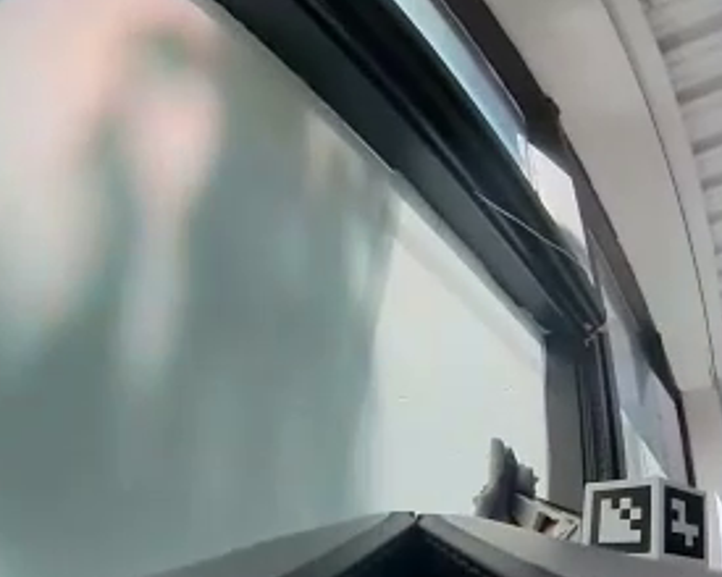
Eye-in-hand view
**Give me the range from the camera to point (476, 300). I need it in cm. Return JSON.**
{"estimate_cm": 51.2}

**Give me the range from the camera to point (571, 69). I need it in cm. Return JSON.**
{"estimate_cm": 106.7}

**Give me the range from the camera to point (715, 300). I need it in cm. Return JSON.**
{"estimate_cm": 170.9}

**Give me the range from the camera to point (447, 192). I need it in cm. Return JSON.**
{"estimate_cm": 44.0}

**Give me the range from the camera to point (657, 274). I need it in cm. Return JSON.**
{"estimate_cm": 165.3}

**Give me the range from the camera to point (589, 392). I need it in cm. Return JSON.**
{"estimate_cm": 54.7}

